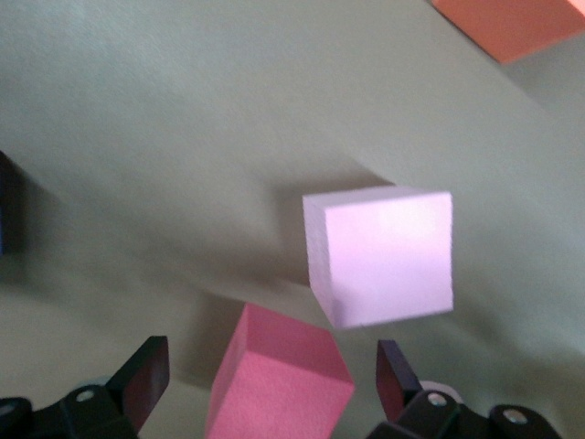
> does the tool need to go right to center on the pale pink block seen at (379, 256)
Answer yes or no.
yes
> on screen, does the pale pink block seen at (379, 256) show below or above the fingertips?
above
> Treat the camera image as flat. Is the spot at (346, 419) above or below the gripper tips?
below
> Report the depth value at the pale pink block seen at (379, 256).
roughly 16.4 centimeters
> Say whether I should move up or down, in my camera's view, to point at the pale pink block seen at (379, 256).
up
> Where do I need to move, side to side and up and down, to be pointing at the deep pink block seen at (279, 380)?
right by 0.3 centimeters / down by 1.3 centimeters
